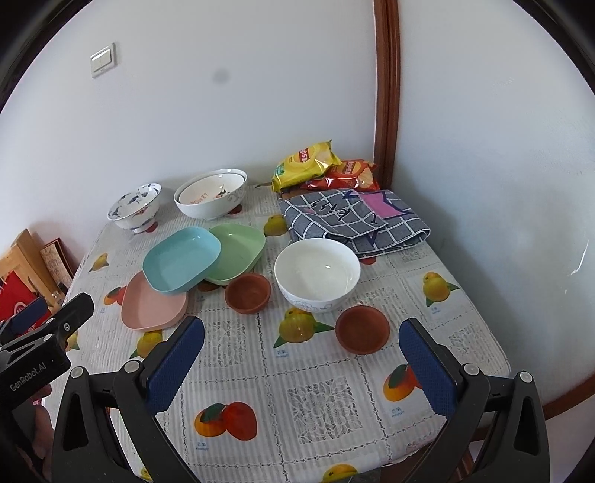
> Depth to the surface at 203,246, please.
I'd say 38.9 centimetres.
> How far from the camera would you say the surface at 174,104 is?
I'd say 45.2 centimetres.
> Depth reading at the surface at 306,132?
The camera is 61.2 centimetres from the surface at 306,132.
